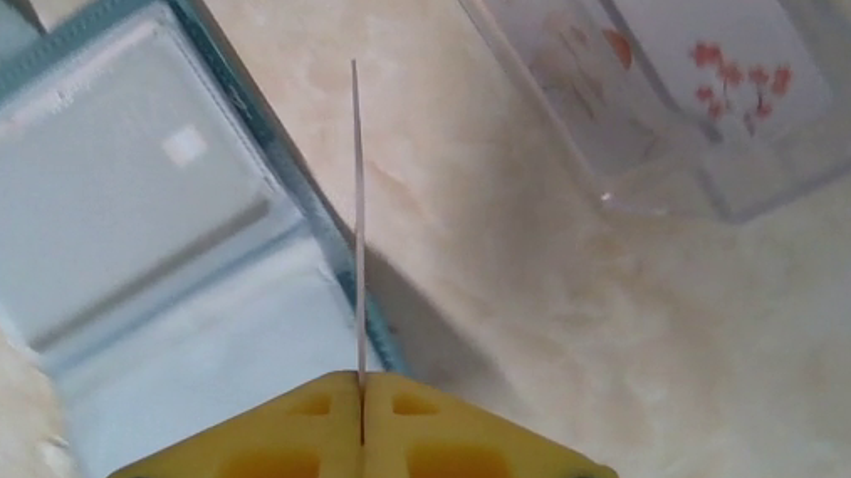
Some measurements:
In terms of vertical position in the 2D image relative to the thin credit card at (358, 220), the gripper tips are further down.
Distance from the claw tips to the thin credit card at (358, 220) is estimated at 10 cm.
